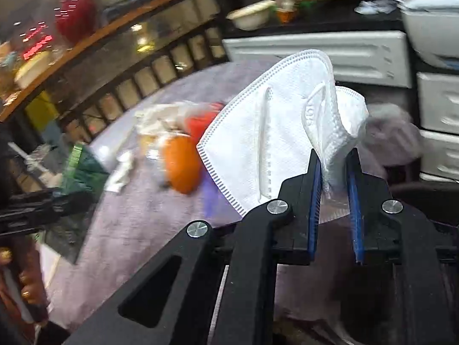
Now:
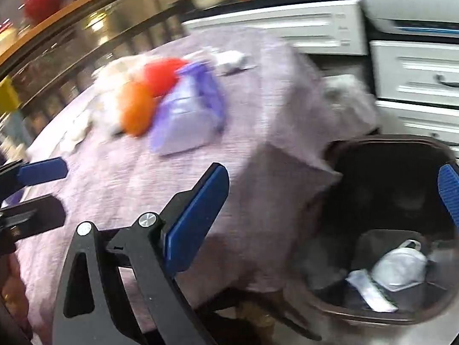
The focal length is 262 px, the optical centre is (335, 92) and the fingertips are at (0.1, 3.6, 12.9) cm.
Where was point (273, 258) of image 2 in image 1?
[315, 292]
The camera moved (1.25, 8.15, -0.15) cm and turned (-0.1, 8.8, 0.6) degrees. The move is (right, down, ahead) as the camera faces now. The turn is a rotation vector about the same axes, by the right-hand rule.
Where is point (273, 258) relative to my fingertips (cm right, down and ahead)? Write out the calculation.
Match in image 1: (315, 292)
Lens distortion: too large to triangulate
Depth ≈ 24.6 cm
Right of the camera ≈ -6.9 cm
Down from the camera ≈ 18.6 cm
From the fingertips = (right, down, depth) - fingertips = (-6.9, 18.6, 24.6) - (0.1, 3.6, 12.9) = (-7.0, 15.0, 11.7) cm
Is that point where the fingertips would close? no
